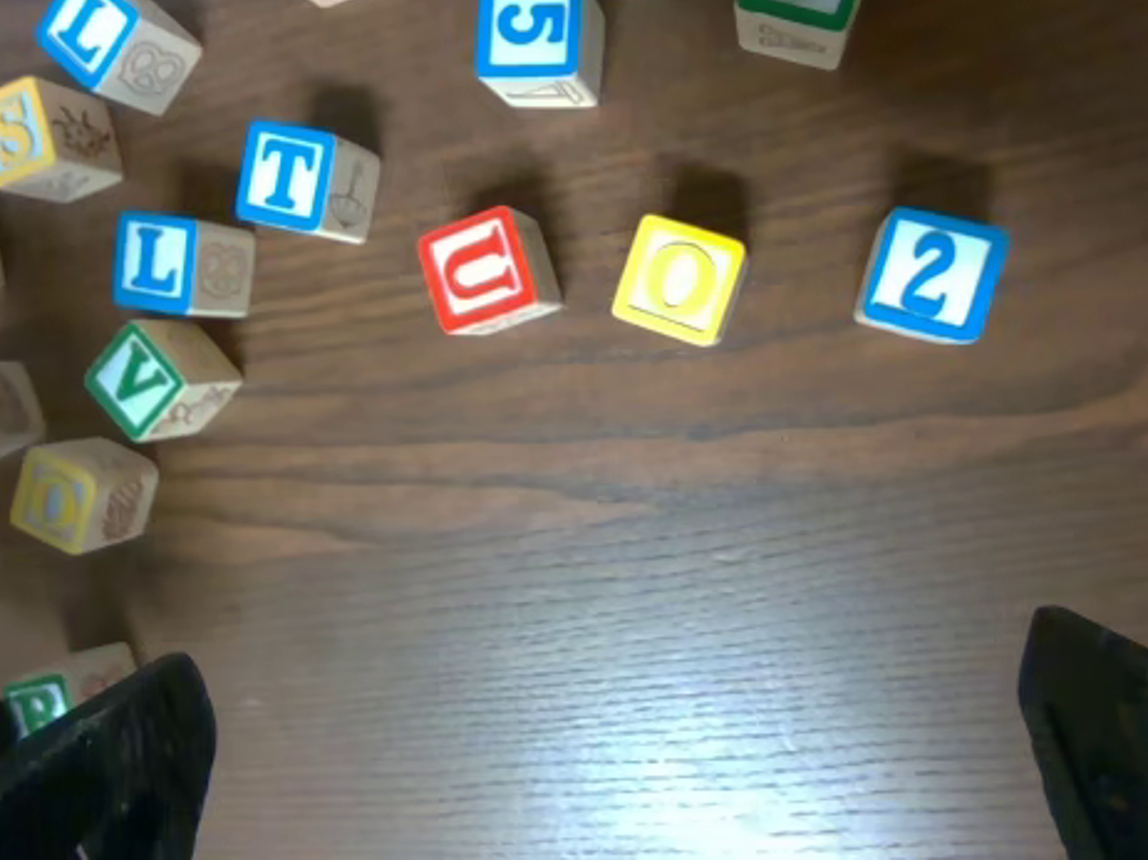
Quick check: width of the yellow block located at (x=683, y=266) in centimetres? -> around 3.0 cm
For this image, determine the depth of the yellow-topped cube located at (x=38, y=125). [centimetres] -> around 26.3 cm
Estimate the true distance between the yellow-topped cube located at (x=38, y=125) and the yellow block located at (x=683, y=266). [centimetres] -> around 21.9 cm
